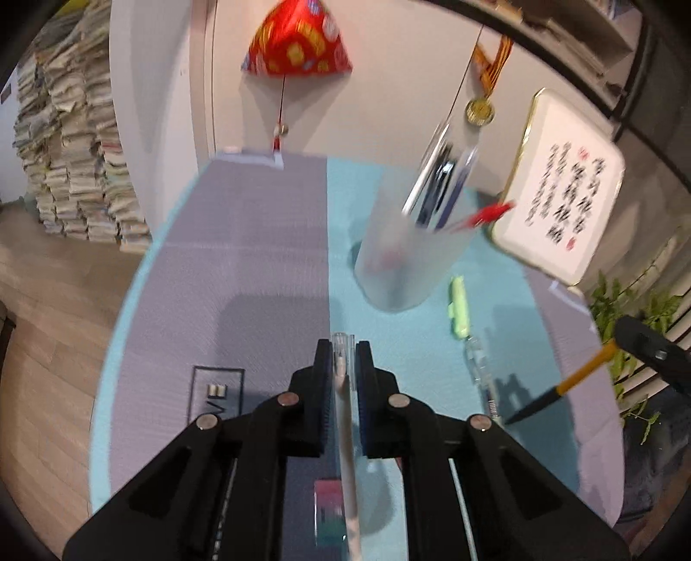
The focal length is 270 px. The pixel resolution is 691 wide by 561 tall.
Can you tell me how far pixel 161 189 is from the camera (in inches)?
20.85

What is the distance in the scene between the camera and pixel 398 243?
0.166 m

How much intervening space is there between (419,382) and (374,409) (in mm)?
125

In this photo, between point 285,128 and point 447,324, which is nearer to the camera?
point 447,324

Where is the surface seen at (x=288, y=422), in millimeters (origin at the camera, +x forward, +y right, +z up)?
(72, -18, -44)

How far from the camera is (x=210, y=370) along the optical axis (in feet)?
0.528

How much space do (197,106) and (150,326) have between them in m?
0.490

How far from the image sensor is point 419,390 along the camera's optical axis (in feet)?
0.601

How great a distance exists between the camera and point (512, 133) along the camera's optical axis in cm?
47.0

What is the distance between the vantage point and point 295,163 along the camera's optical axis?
13.11 inches

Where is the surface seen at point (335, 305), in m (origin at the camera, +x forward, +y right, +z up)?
(0.215, -0.010, -0.019)

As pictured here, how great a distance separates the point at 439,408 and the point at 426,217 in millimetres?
146

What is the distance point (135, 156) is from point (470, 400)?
2.562 feet

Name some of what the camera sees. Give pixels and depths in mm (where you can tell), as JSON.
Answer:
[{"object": "frosted pen cup", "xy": [406, 255], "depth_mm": 168}, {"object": "green pen", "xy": [459, 311], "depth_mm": 223}, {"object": "pink eraser", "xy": [329, 509]}, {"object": "clear white pen", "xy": [346, 414]}, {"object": "red ornament", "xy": [298, 43]}, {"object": "medal", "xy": [480, 112], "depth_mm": 432}]

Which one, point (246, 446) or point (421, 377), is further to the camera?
point (421, 377)

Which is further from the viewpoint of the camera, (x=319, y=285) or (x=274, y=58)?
(x=274, y=58)

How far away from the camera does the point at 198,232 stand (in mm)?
229

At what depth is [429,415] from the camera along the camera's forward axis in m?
0.071
